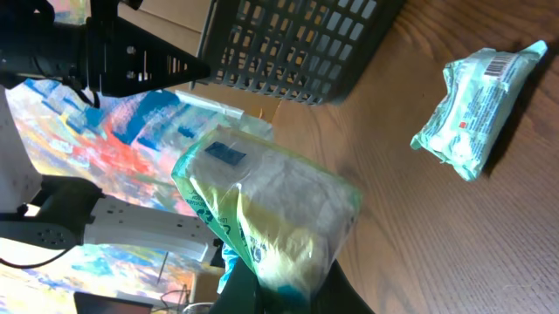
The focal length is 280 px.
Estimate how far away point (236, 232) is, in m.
0.076
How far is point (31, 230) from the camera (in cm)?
37.7
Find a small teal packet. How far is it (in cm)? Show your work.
Location: (486, 77)
Opposite edges: (445, 78), (509, 113)
Span in the image = √((509 − 445)² + (113 − 78)²) = 73 px
True span ≈ 6.5 cm
Distance from the camera = focal length × true span / span in the image = 280 × 6.5 / 73 = 24.9 cm
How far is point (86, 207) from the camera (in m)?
0.425
